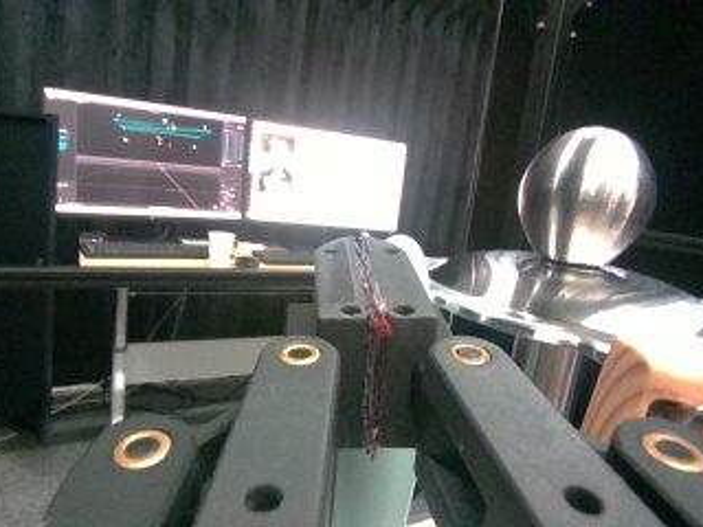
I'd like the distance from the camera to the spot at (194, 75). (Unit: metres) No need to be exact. 1.80
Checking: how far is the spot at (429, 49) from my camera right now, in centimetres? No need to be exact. 227
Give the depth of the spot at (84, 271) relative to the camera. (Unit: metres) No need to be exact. 0.92
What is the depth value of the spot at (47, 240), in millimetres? 1290
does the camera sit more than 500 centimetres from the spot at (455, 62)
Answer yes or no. No
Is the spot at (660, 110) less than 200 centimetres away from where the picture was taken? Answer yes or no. Yes
